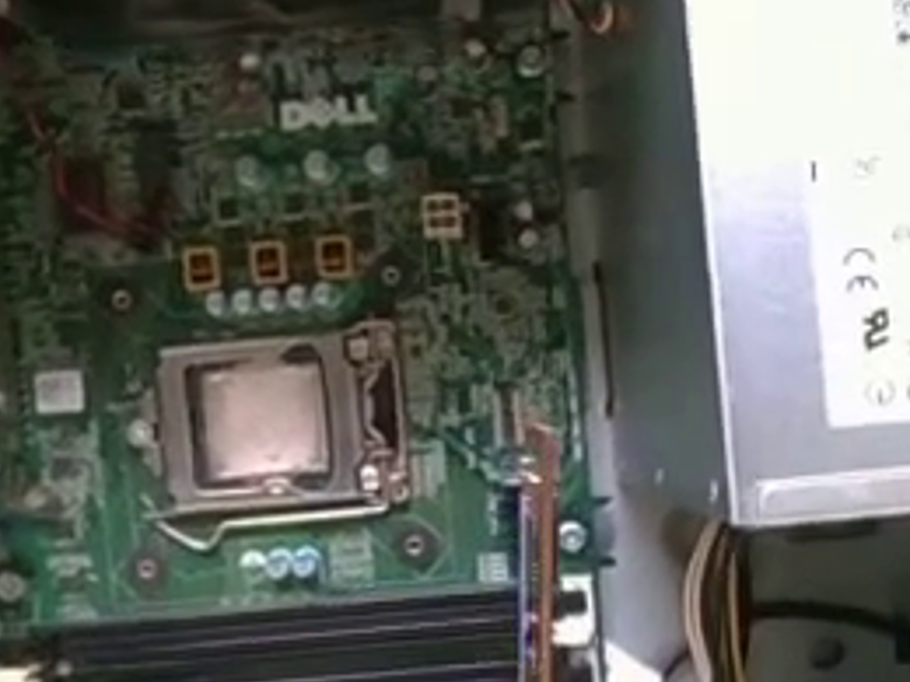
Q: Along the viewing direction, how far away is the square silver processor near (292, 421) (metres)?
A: 0.380
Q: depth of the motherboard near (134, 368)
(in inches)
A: 15.2
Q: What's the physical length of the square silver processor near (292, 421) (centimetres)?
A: 6.7
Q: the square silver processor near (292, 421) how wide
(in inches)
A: 1.8
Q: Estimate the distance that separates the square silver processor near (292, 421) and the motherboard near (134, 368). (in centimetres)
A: 4.7
